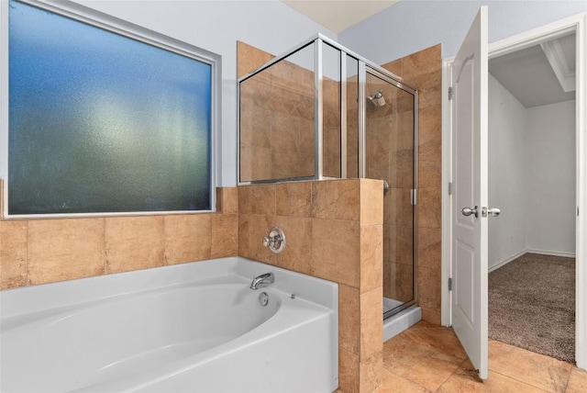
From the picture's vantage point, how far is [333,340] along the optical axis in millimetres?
1471

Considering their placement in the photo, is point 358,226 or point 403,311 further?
point 403,311

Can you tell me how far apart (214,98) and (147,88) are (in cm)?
46

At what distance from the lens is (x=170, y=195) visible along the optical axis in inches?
80.4

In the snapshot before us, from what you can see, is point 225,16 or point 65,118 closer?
point 65,118

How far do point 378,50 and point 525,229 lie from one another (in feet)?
14.5

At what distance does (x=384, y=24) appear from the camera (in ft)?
8.58

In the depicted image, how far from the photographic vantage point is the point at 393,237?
7.40 ft

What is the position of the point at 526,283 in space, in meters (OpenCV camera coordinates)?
(2.58, 0.96, 3.37)

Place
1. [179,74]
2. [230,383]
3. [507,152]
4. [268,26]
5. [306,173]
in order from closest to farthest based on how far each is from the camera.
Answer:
1. [230,383]
2. [306,173]
3. [179,74]
4. [268,26]
5. [507,152]

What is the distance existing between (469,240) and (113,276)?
2.08m

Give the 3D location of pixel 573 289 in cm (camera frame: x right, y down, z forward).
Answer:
(285, 95, 309)

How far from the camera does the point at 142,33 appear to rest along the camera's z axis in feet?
6.20

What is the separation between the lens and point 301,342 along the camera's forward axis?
4.35ft

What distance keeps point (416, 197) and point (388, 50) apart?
1278mm

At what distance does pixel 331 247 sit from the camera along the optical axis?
4.97 ft

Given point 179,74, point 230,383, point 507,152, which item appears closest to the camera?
point 230,383

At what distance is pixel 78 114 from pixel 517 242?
230 inches

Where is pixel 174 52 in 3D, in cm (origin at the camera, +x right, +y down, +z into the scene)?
(-80, -97, 205)

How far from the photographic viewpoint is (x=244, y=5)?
2283 mm

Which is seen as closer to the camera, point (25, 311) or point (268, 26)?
point (25, 311)

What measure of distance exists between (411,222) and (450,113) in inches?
33.6

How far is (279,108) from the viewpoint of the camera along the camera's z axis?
2119 mm
